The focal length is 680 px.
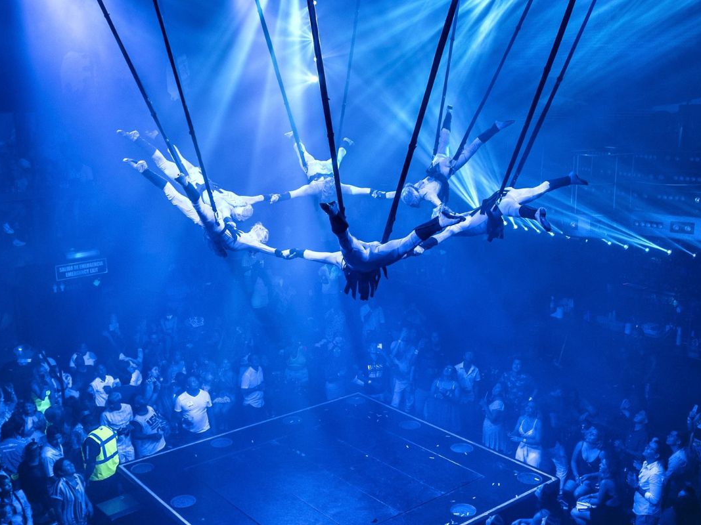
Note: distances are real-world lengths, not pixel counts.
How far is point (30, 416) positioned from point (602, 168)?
29.9 feet

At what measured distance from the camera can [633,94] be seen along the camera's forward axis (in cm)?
1119

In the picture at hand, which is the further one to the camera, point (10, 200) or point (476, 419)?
point (10, 200)

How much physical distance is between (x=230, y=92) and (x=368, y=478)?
31.2 ft

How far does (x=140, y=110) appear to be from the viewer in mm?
13768

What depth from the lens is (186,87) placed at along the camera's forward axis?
14289 mm

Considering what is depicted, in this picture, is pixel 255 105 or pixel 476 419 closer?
pixel 476 419

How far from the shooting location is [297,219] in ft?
51.4

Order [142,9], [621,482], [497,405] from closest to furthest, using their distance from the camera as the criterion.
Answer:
[621,482] < [497,405] < [142,9]

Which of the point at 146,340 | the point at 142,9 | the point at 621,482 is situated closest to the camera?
the point at 621,482

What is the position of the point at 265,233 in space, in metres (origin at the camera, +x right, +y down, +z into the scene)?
(-0.74, -0.25, 5.91)

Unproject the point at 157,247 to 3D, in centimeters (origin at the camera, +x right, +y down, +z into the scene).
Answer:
(-402, -32, 1405)

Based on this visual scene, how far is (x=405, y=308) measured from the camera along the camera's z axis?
45.9ft

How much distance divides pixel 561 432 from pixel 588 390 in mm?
2973

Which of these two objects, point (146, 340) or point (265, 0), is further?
point (265, 0)

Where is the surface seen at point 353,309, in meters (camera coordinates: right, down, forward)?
(0.06, 0.93, 13.38)

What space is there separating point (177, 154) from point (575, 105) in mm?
8796

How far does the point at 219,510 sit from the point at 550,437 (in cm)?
415

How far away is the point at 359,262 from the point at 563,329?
9.19 meters

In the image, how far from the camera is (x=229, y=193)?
19.9 feet

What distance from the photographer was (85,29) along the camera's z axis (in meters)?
13.0

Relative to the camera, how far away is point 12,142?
12.3 meters

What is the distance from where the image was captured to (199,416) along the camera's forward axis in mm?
8790
